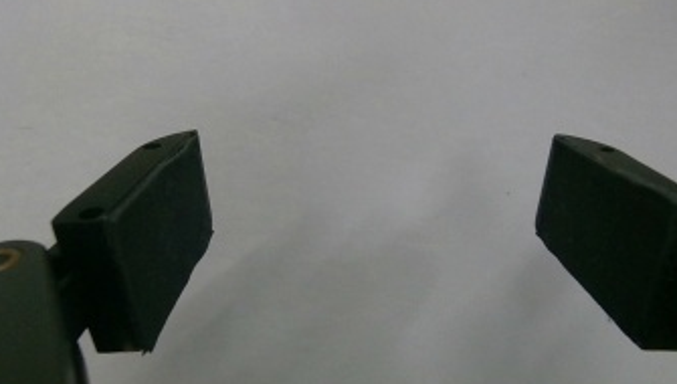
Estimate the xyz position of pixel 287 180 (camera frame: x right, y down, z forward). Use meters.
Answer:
(-0.016, -0.003, 0.139)

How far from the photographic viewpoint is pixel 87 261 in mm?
69

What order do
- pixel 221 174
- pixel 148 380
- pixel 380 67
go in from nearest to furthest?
pixel 148 380 → pixel 221 174 → pixel 380 67

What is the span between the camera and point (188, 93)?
155mm

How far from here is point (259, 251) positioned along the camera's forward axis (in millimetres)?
128

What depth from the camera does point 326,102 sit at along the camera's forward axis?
0.15 meters

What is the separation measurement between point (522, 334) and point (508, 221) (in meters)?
0.03

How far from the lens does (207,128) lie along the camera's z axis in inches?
5.85

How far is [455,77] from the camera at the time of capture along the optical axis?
15.8cm

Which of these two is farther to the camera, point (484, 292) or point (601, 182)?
point (484, 292)

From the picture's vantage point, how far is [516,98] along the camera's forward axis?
0.15 metres

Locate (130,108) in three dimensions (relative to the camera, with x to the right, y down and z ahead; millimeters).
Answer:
(-71, -29, 152)

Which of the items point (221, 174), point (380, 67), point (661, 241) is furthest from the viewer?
point (380, 67)

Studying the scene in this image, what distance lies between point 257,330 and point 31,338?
7.0cm

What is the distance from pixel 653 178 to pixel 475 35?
0.11m

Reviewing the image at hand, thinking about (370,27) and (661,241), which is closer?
(661,241)

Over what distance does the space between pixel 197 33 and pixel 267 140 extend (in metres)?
0.06

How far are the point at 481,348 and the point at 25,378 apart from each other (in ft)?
0.33

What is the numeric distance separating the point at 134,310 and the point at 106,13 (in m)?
0.15

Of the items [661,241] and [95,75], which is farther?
[95,75]

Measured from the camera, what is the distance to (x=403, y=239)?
13.0 cm

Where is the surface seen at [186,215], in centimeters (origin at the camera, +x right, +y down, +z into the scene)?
(-3.2, 0.5, 9.2)

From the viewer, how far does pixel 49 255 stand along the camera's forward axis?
0.07 m
